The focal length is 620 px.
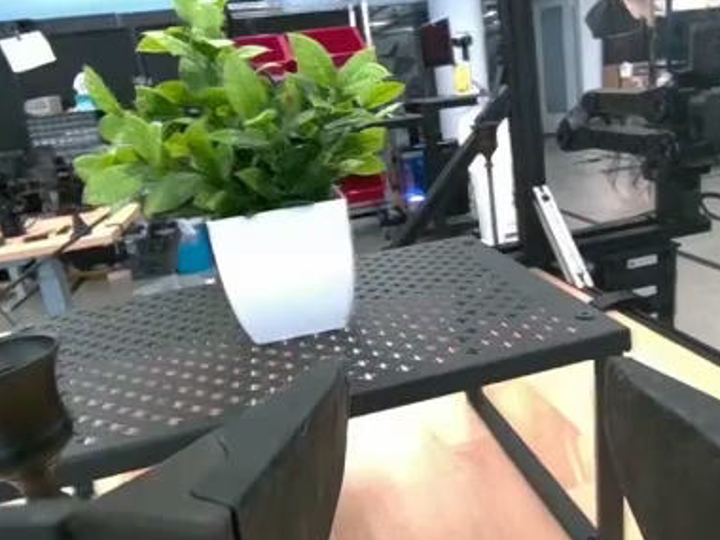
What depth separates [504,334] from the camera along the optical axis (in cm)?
28.4

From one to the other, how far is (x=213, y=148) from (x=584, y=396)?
355 millimetres

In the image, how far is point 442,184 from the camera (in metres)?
0.77

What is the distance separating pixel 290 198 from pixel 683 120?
28.45 inches

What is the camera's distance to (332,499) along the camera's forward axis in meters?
0.09

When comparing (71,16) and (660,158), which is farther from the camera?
(71,16)

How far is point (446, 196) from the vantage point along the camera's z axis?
0.77 metres

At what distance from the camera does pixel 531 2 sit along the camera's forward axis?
0.75 metres

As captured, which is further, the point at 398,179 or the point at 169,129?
the point at 398,179

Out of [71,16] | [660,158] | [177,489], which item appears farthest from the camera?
[71,16]

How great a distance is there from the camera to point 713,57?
779mm

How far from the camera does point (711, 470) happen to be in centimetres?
6.8

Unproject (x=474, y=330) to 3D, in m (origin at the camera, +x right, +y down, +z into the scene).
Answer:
(0.056, 0.030, 0.295)

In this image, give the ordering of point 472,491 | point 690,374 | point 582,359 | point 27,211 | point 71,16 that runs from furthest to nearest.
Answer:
point 71,16
point 27,211
point 690,374
point 472,491
point 582,359

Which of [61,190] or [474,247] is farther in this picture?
[61,190]

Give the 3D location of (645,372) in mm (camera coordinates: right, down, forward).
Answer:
(44, 16, 90)

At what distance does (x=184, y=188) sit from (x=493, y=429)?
0.969 feet

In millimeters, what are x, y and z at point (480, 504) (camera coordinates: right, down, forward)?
(76, 148, 377)

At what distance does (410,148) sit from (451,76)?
599 mm

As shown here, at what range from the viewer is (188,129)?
0.28 meters

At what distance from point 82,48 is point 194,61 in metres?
5.16

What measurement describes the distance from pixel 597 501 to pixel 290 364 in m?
0.17

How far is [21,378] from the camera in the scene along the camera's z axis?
0.663ft
